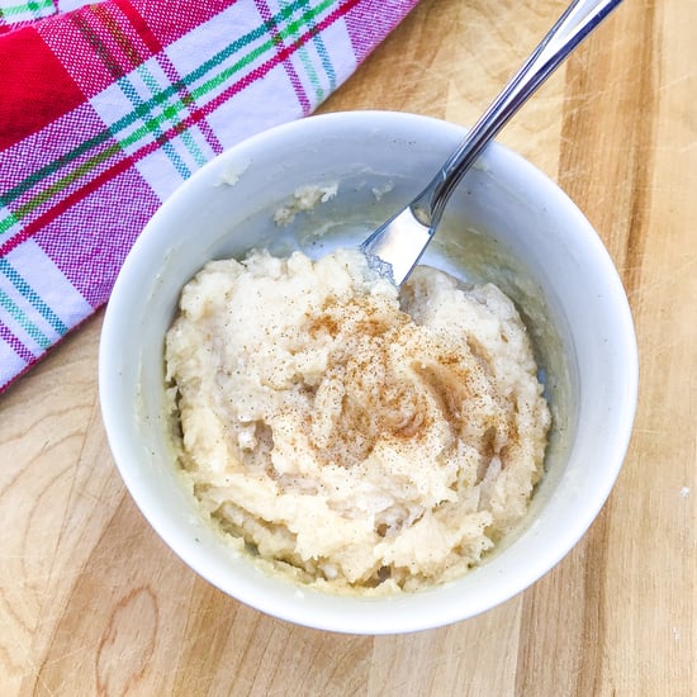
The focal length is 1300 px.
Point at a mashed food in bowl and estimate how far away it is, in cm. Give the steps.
Location: (356, 417)
Edges: (166, 341), (531, 485)
Size in the image = sqrt((531 - 166)^2 + (485 - 341)^2) = 392 px
Real size ≈ 10.9 cm
Depth = focal length * real size / size in the image = 1300 * 10.9 / 392 = 36.1 cm
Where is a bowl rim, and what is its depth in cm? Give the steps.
Location: (392, 605)
Edges: (129, 255), (563, 555)
Size in the image = sqrt((563 - 129)^2 + (555 - 255)^2) = 528 px
Real size ≈ 13.4 cm
Depth = focal length * real size / size in the image = 1300 * 13.4 / 528 = 33.0 cm
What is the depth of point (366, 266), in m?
0.371
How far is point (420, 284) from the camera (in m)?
0.378
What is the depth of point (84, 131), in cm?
38.5
